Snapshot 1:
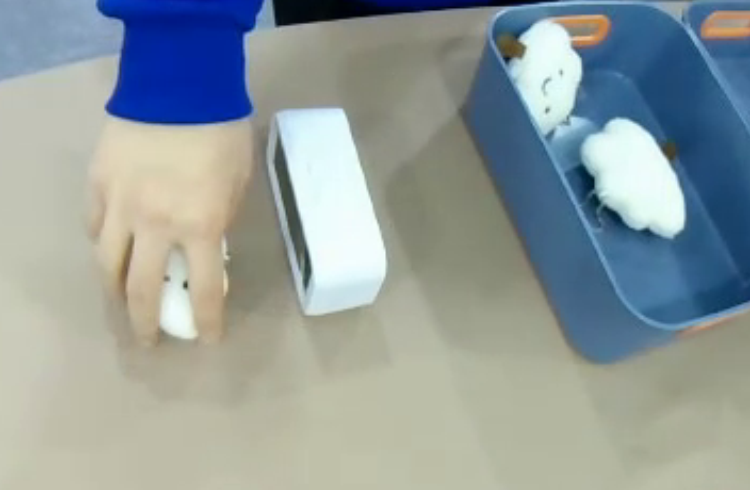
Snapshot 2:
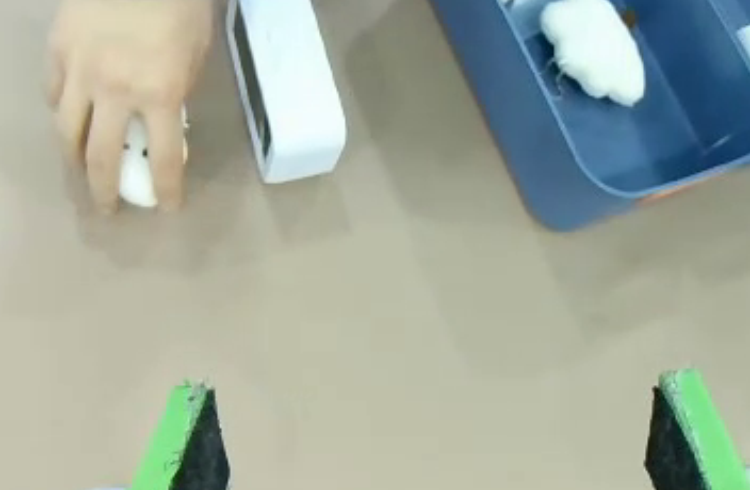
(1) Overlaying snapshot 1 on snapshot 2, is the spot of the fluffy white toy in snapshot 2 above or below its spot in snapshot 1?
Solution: above
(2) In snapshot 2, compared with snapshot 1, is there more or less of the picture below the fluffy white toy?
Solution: more
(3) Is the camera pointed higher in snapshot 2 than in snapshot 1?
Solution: no
